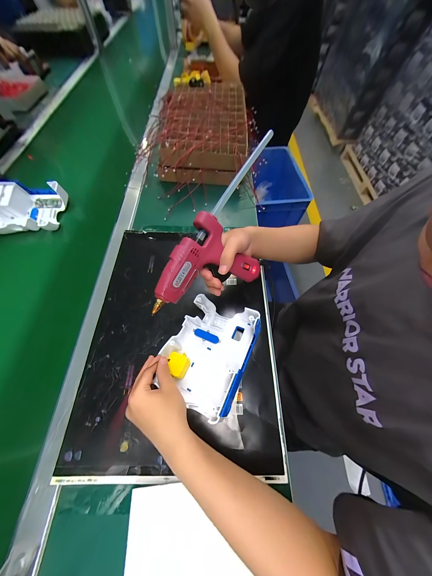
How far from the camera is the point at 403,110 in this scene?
1412 mm

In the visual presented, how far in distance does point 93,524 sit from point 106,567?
0.173 ft

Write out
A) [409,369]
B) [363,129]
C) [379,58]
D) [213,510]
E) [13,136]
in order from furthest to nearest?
[363,129]
[379,58]
[13,136]
[213,510]
[409,369]

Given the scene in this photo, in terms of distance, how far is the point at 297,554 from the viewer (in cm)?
20.1

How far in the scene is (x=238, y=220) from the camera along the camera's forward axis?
0.55 m

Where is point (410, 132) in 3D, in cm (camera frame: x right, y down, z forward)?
(34.0, -27.1, 32.2)

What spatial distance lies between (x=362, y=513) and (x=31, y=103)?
5.006ft

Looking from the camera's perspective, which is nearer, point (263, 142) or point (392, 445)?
point (392, 445)

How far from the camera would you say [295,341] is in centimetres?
37.4

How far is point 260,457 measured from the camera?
0.30 metres

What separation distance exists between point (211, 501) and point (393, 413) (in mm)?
211

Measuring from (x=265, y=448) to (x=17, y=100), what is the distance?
147.0cm

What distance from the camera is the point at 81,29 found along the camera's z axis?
3.355 ft

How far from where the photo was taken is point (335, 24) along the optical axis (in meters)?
1.54

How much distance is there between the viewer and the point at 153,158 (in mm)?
578

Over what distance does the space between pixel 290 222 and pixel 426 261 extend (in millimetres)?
938

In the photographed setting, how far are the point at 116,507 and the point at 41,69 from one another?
1.74 m

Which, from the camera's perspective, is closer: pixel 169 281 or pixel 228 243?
pixel 169 281

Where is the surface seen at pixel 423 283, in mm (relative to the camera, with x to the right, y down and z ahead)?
(196, -4, 175)

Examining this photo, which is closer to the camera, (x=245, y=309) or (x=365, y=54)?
(x=245, y=309)

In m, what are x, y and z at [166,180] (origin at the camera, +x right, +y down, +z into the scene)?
(-0.154, -0.336, 0.578)

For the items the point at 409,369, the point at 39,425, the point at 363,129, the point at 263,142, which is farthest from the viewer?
the point at 363,129

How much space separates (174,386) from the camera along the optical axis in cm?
27.9
